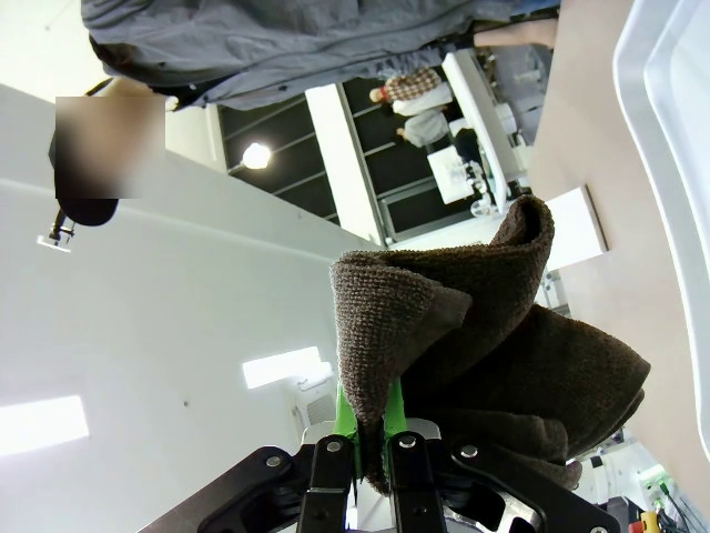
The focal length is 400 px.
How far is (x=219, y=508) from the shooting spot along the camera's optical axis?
82 mm

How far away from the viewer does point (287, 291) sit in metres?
3.369

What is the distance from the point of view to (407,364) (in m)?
0.120

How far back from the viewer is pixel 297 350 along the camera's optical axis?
10.531ft

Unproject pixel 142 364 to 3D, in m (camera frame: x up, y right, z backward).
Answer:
(-0.446, -1.049, -1.791)

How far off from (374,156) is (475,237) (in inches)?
84.30

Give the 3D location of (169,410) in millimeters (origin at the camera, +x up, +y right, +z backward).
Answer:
(-692, -945, -1847)

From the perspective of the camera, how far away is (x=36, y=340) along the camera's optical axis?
128.9cm

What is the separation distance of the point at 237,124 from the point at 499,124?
234.49 inches

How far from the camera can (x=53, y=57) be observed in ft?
7.143

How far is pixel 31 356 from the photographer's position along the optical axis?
1.246 meters

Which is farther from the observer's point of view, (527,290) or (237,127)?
(237,127)

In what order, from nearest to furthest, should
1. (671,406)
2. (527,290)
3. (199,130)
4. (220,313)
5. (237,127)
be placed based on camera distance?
(527,290)
(671,406)
(220,313)
(199,130)
(237,127)

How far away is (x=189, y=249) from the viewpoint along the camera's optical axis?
2.351m

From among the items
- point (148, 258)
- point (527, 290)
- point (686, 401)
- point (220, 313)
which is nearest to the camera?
point (527, 290)

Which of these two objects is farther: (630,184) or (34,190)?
(34,190)

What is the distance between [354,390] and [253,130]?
24.000 feet

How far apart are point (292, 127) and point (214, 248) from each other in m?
4.653

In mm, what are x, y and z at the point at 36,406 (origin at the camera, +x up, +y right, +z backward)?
(-527, -1269, -1193)

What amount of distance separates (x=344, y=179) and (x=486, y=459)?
6554 millimetres

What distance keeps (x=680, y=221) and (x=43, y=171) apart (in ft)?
7.116

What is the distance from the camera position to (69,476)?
121.2cm

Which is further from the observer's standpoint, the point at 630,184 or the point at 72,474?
the point at 72,474
